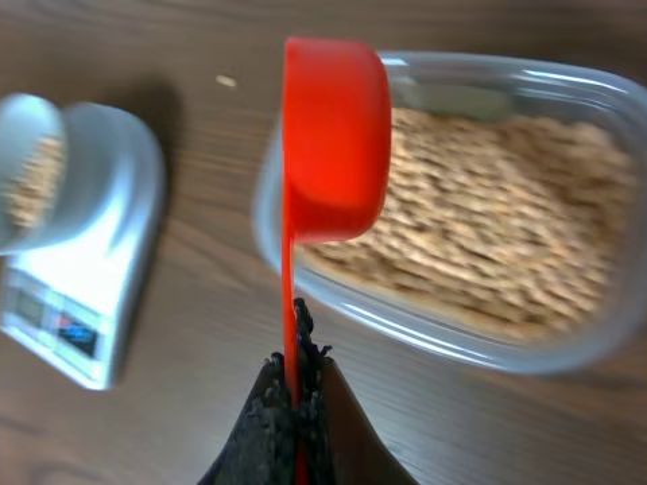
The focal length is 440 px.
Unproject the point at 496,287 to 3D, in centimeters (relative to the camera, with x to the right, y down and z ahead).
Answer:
(7.2, 1.9, 19.0)

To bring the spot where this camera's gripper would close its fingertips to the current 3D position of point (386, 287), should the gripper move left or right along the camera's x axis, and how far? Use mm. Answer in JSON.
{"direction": "right", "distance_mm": 36}

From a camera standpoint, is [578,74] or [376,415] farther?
[376,415]

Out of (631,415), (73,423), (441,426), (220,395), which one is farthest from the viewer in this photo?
(73,423)

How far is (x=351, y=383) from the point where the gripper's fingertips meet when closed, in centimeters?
17.3

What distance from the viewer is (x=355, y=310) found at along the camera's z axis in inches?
7.60

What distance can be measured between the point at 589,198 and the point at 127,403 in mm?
331

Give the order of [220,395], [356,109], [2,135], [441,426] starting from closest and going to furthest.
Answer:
[356,109]
[441,426]
[220,395]
[2,135]

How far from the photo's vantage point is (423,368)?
245 millimetres

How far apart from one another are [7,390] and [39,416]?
5.9 centimetres

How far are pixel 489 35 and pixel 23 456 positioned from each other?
496mm

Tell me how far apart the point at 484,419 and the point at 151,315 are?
0.241 metres

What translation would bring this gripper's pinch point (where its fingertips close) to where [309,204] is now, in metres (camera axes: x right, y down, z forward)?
(0.004, -0.045, 0.022)

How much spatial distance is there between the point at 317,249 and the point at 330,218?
94mm

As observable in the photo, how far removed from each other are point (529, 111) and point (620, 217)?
56 millimetres

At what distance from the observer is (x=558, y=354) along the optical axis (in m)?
0.160

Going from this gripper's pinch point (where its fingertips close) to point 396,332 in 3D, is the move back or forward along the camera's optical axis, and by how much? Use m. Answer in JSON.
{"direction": "forward", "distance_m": 0.091}

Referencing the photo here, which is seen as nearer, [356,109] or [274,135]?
[356,109]

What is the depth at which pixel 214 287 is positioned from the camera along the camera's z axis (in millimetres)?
310

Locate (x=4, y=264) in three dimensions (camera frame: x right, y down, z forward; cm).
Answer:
(-33.4, 2.3, 42.9)

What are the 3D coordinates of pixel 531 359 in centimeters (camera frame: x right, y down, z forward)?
(7.5, 4.2, 16.4)

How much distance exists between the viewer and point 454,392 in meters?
0.236

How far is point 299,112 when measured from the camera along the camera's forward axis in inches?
4.34

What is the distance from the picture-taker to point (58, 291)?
1.157 feet

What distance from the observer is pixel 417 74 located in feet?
0.654

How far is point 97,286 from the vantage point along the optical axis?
33.0 cm

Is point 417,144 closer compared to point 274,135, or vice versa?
point 417,144
